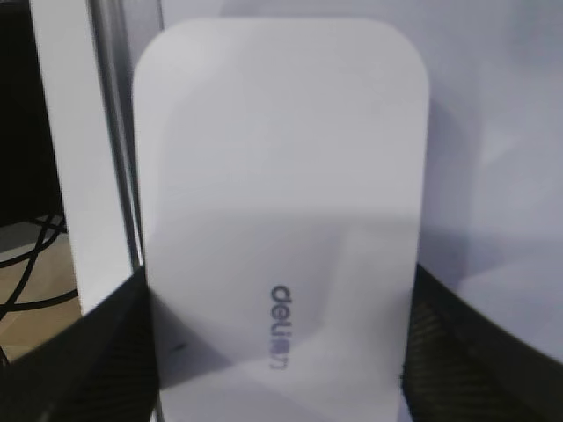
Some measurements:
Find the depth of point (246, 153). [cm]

That's 8.9 cm.

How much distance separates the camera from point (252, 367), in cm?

Around 10.3 cm.

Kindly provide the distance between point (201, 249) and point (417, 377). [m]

They're about 0.055 m apart.

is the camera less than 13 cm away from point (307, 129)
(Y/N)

Y

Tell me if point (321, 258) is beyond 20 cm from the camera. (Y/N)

N

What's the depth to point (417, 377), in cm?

Close to 9.6 cm.

